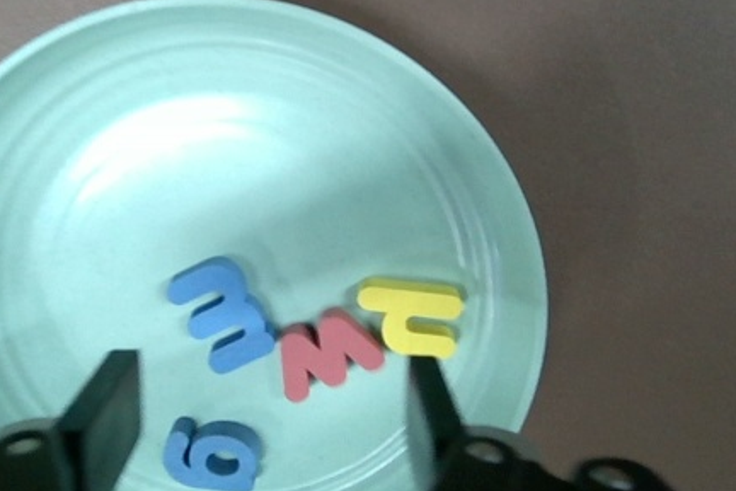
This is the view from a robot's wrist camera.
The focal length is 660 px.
Should the end effector go left or right so it's aligned with the green plate at (72, 164)?
Answer:
left
How much approach distance remains between the fingertips and the green plate at (72, 164)? Roughly is fine.
Answer:
5 cm
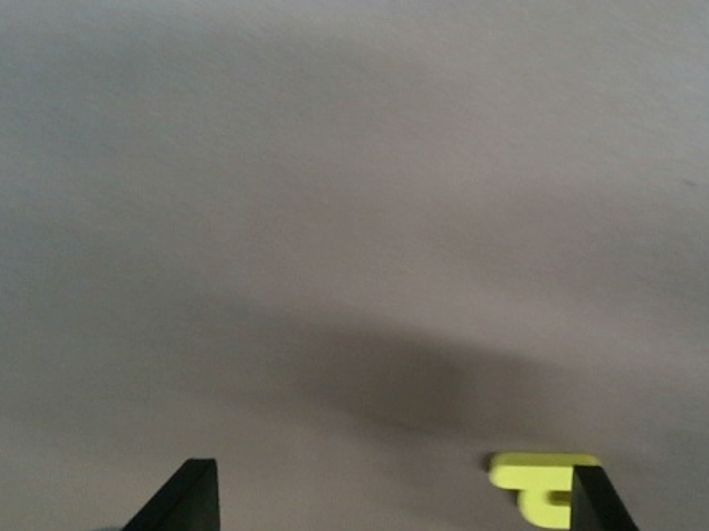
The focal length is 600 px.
Should the end effector go left or right so it's aligned with the small yellow hooked letter at (537, 485)?
Answer:
right
